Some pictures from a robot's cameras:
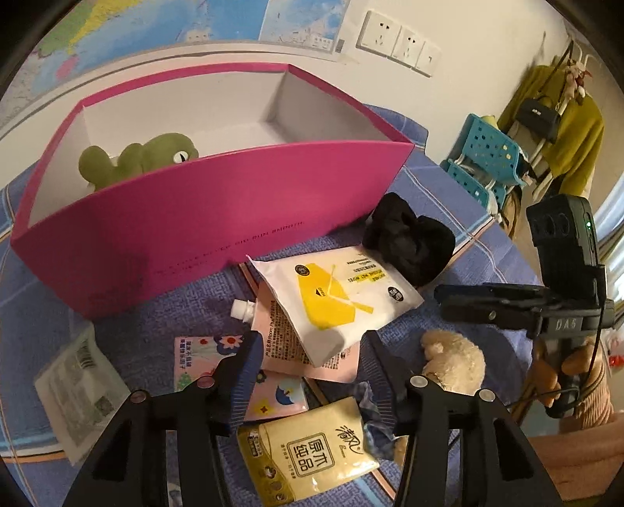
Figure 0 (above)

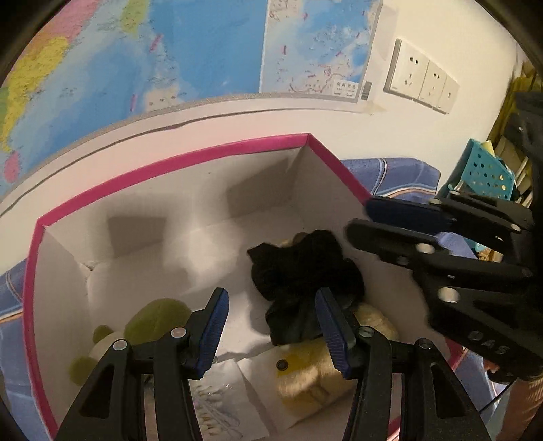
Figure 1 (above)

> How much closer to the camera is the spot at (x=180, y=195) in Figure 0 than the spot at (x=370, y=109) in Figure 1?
117 mm
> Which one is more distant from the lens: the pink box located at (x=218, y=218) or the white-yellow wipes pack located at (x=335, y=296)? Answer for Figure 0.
the white-yellow wipes pack
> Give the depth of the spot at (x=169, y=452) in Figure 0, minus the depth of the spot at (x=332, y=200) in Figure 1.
-91 mm
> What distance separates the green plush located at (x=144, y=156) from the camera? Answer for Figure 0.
149 mm
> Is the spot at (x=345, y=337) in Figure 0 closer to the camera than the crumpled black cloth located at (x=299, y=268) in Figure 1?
yes
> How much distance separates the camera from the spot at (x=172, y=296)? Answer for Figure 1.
186 mm
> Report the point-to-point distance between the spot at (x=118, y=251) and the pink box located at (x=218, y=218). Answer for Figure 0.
62 mm
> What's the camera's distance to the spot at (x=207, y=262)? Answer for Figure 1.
211 mm
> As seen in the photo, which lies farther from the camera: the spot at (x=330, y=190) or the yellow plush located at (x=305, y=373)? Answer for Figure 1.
the spot at (x=330, y=190)
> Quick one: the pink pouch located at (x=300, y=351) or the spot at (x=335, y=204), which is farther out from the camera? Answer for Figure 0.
the spot at (x=335, y=204)
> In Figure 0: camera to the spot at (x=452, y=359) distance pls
130 mm
